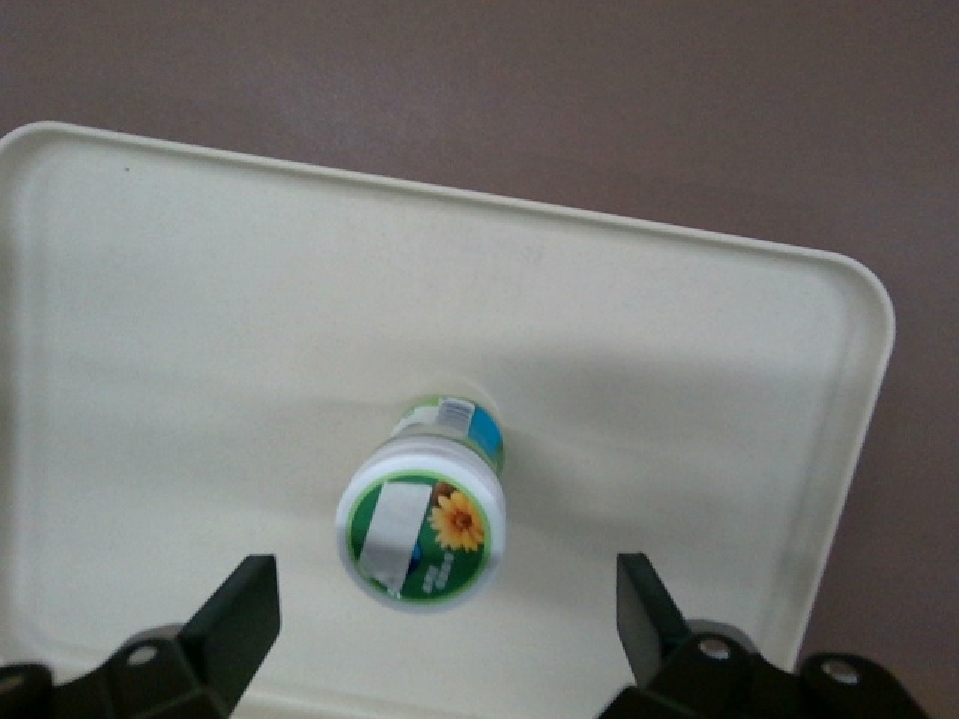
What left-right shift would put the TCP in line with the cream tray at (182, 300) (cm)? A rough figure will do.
Just about 13 centimetres to the left.
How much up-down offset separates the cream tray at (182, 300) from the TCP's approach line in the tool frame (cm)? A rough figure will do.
Estimate: 7 centimetres up.
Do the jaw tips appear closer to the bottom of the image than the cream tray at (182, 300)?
Yes.
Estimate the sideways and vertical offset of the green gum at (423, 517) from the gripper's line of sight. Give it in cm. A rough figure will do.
The offset is 1 centimetre to the left and 0 centimetres up.
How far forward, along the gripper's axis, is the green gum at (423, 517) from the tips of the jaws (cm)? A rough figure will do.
2 centimetres in the pointing direction.
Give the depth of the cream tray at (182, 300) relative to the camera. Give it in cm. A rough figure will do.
It's 25 centimetres away.
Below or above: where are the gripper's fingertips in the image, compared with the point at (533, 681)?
The gripper's fingertips appear above the point at (533, 681) in the image.
